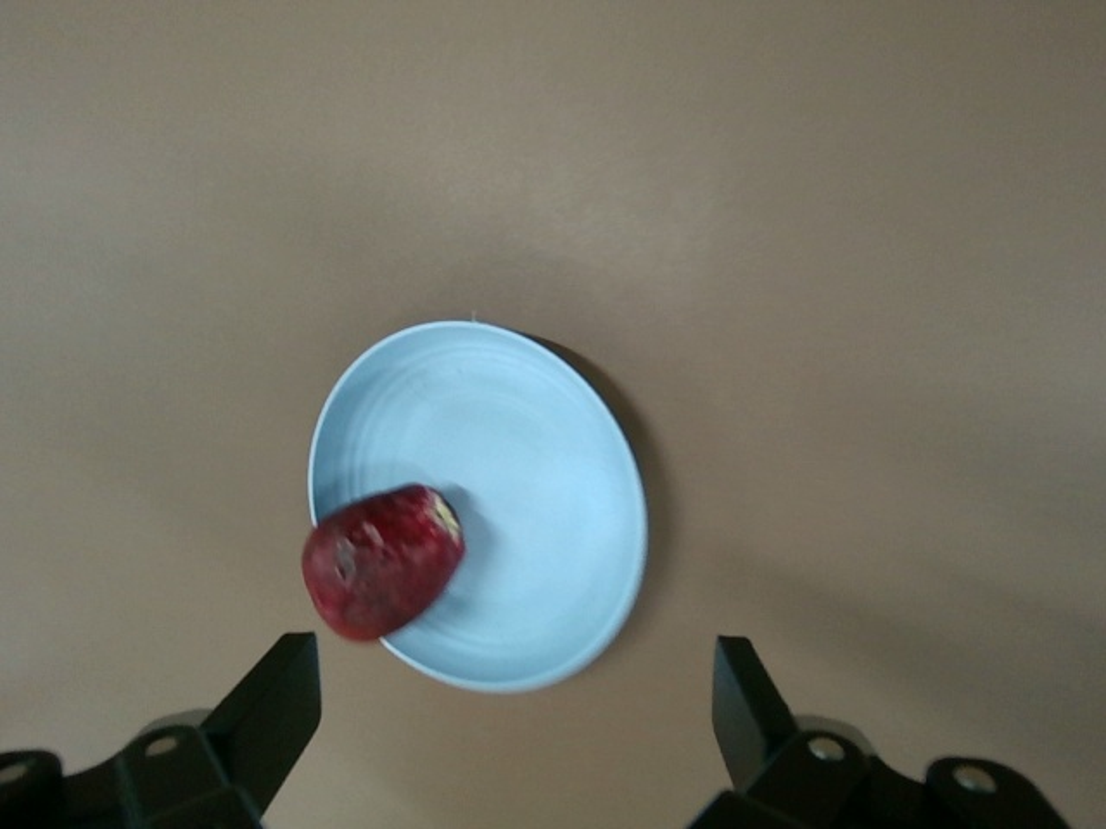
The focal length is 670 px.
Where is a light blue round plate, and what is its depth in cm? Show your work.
Position in the image: (467, 410)
Endpoints: (387, 339), (579, 669)
Apparent size = sqrt((579 - 387)^2 + (669 - 339)^2) = 382 px
Physical size: about 19.8 cm
Distance = focal length * physical size / apparent size = 670 * 19.8 / 382 = 34.7 cm
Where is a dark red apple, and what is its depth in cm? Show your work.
Position in the image: (382, 556)
Endpoints: (311, 598), (458, 524)
Apparent size = sqrt((458 - 311)^2 + (598 - 524)^2) = 165 px
Physical size: about 8.2 cm
Distance = focal length * physical size / apparent size = 670 * 8.2 / 165 = 33.3 cm
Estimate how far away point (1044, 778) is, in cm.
29.6
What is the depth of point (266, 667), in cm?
13.0
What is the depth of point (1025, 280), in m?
0.273
